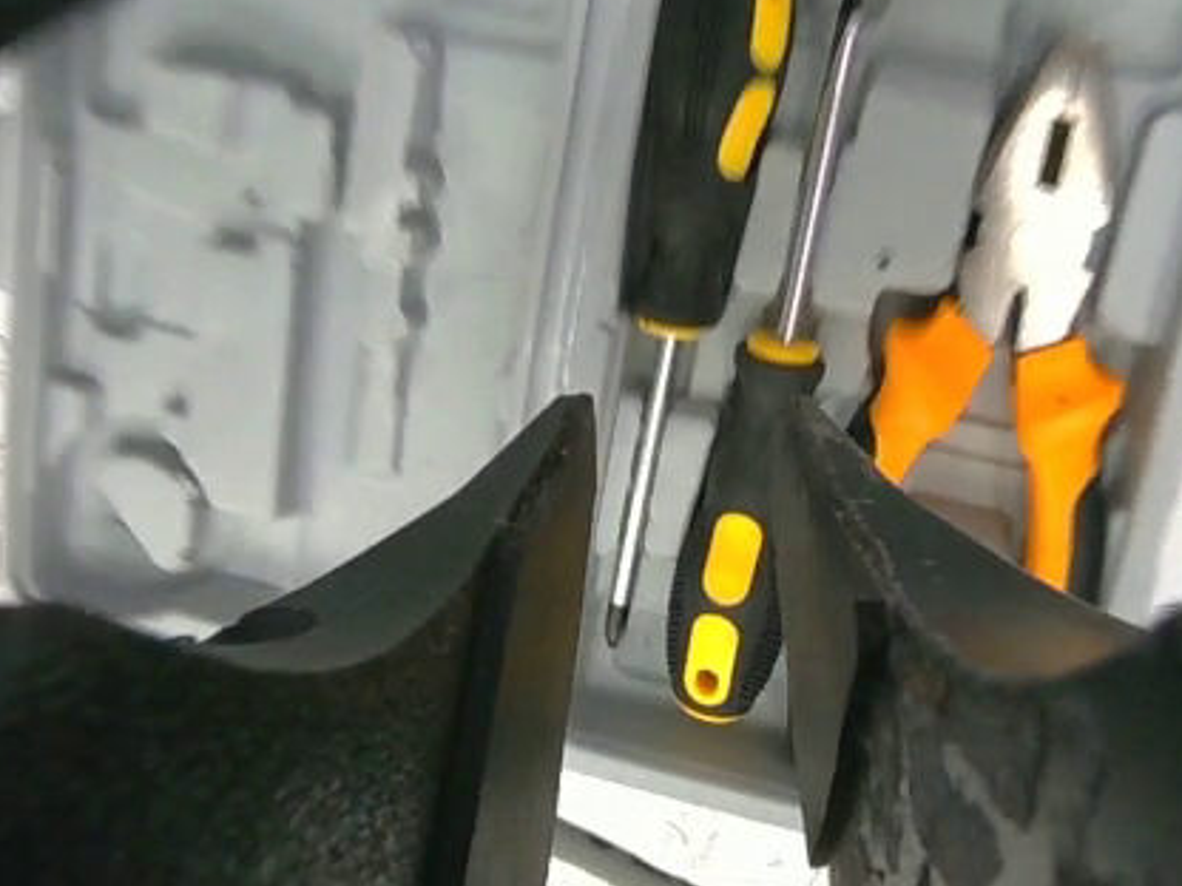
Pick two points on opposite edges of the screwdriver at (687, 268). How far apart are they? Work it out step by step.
Real size ≈ 2.2 cm
Edge pixels: (624, 258), (730, 275)
Apparent size = √((730 - 624)² + (275 - 258)²) = 107 px
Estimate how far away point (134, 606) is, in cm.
26.5
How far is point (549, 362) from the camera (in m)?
0.231
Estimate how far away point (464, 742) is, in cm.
6.9
